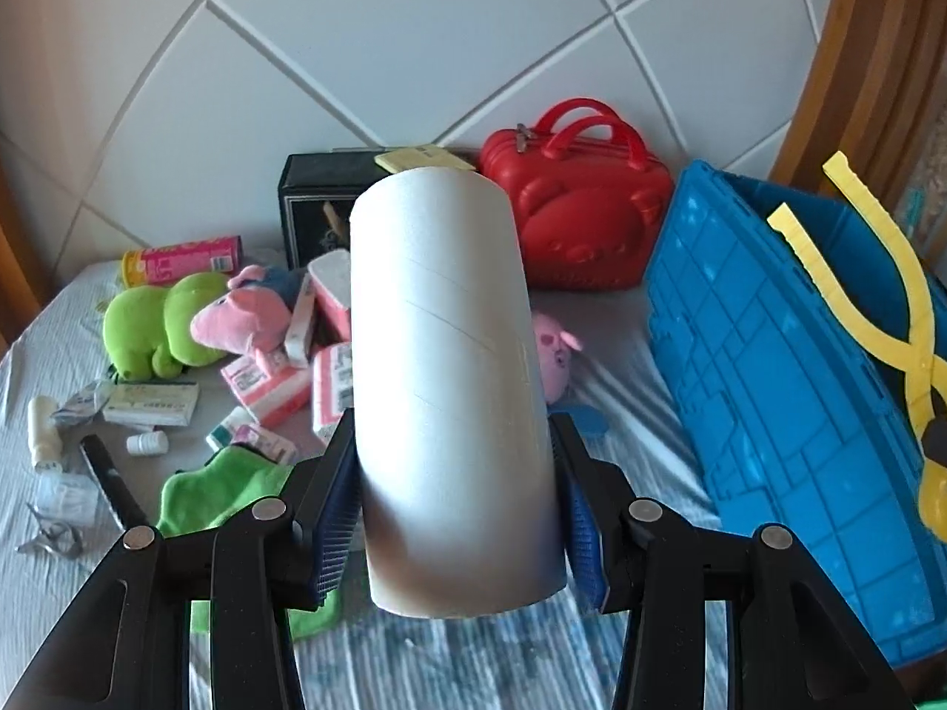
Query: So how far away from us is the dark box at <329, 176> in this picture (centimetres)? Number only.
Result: 59.2
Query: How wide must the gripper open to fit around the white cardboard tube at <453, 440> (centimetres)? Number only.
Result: 4.1
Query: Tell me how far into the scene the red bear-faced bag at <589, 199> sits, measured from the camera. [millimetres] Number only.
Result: 605
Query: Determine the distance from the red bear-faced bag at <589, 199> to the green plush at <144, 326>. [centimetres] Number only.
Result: 61.9
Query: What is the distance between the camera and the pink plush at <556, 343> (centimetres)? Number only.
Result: 57.6
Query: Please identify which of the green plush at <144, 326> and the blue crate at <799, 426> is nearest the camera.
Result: blue crate
